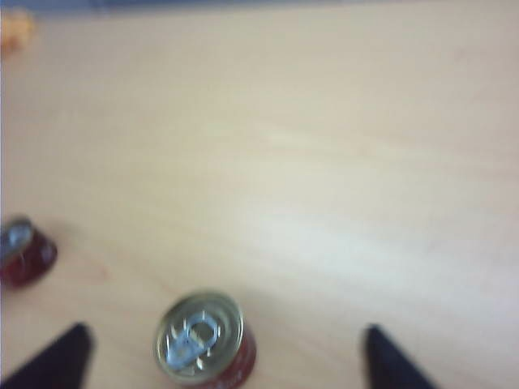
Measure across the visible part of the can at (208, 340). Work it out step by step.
Actual span ~ 6.1 cm
Endpoints: (156, 340), (254, 340)
Span in pixels = 254 - 156 = 98 px
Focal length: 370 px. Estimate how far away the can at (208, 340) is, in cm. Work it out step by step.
Depth = focal length * actual span / span in pixels = 370 * 6.1 / 98 = 23.0 cm
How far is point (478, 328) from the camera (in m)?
0.224
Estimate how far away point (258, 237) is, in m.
0.311
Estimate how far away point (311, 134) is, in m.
0.398
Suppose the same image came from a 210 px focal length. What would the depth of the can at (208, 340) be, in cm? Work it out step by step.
Depth = focal length * actual span / span in pixels = 210 * 6.1 / 98 = 13.1 cm
